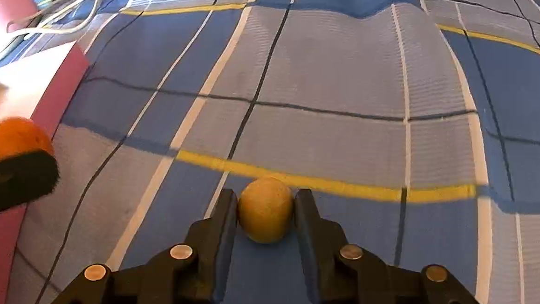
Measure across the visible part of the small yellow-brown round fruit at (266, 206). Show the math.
Physical span ≈ 2.9 cm
Opposite edges: (266, 177), (266, 244)
Apparent span = 244 - 177 = 67 px
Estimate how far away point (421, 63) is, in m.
0.169
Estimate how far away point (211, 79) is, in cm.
20.3
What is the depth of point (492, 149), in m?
0.128
